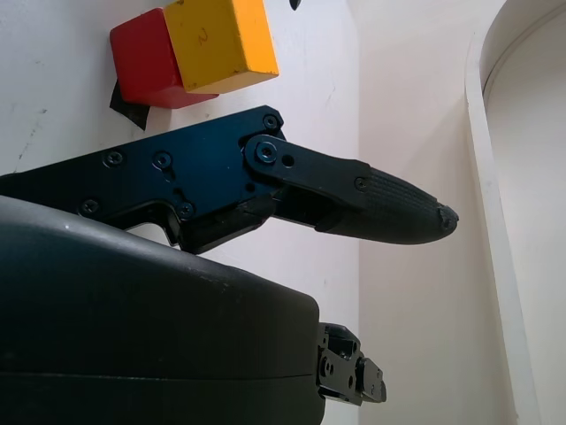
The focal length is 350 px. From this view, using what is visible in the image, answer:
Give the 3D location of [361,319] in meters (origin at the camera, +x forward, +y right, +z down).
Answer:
(0.701, 0.143, 0.213)

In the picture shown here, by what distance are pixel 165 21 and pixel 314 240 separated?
0.352 metres

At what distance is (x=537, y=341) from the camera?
0.633 m

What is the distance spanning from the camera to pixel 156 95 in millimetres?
229

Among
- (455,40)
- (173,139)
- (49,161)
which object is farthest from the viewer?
(455,40)

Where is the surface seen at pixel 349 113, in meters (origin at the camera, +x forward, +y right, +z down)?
(0.738, 0.126, -0.211)

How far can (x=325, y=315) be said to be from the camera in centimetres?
50.1

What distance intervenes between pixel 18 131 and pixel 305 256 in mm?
353

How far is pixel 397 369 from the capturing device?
2.135ft

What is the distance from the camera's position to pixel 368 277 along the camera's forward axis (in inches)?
28.71

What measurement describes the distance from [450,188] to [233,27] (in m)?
0.703

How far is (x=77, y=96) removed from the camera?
8.07 inches

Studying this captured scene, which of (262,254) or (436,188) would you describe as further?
(436,188)

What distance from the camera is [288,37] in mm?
498

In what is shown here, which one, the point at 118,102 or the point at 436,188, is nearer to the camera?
the point at 118,102

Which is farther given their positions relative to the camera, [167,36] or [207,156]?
[167,36]

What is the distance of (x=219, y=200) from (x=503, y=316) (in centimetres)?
61.8

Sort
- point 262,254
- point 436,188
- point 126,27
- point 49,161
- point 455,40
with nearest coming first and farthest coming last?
point 49,161 → point 126,27 → point 262,254 → point 436,188 → point 455,40

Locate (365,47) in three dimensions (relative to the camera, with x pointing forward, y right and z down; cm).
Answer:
(100.0, 21.7, -47.9)

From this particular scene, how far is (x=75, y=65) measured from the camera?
0.206 meters

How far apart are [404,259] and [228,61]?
0.618 meters

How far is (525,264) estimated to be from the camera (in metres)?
0.695

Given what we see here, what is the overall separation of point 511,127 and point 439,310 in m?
0.519
